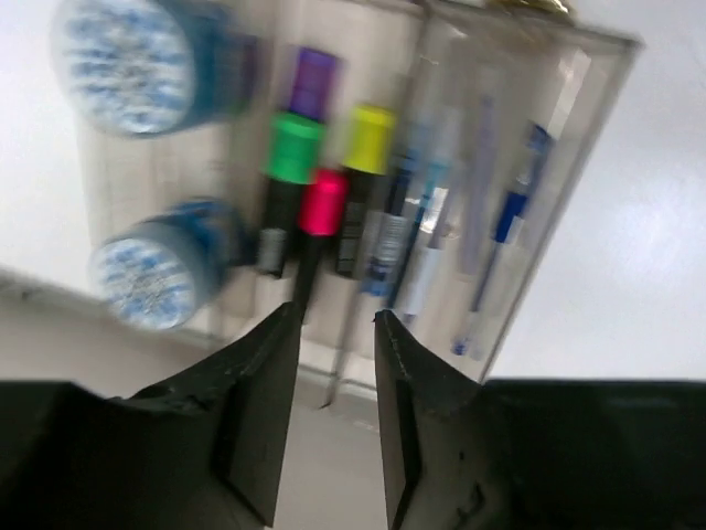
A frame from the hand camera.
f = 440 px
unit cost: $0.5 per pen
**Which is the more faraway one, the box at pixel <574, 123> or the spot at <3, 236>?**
The spot at <3, 236> is the more distant one.

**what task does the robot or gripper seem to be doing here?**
It looks like the gripper is reaching in to pick up or put away something in an organizer.

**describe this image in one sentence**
A dark two-fingered gripper is over a clear organizer holding pens, markers and two round blue-and-white containers on a white surface.

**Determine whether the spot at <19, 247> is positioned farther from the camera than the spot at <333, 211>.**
yes

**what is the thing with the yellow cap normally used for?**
It looks like a marker or highlighter, used for writing or highlighting text.

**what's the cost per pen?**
$0.5 per pen

